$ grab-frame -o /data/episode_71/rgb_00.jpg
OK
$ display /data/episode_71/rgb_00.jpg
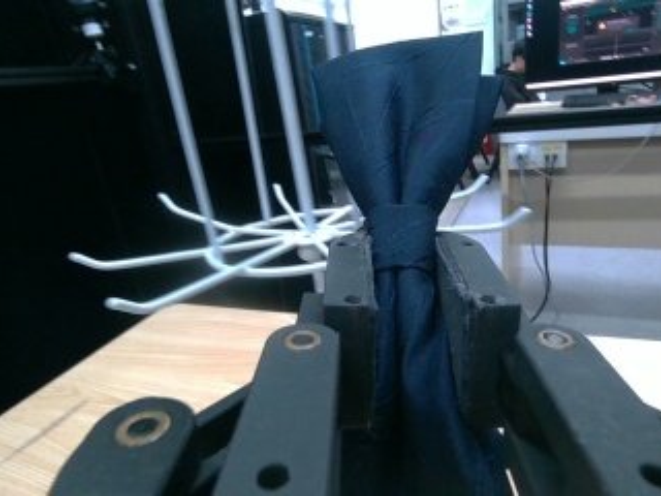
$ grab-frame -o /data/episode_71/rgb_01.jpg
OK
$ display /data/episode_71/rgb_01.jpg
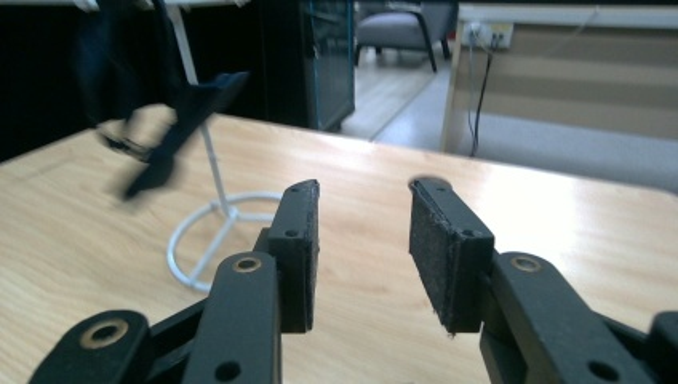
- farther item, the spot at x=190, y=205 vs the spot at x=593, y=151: spot at x=593, y=151
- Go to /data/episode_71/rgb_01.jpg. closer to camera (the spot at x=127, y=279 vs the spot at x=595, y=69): spot at x=127, y=279
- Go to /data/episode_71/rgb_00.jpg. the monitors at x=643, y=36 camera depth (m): 1.46
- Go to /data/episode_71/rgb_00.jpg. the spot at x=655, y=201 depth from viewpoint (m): 1.25
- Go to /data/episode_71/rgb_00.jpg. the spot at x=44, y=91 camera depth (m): 1.17
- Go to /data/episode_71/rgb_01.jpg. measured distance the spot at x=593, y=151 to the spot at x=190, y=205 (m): 2.13
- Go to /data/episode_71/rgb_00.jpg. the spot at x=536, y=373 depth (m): 0.06
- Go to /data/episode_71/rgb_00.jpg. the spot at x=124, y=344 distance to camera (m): 0.58
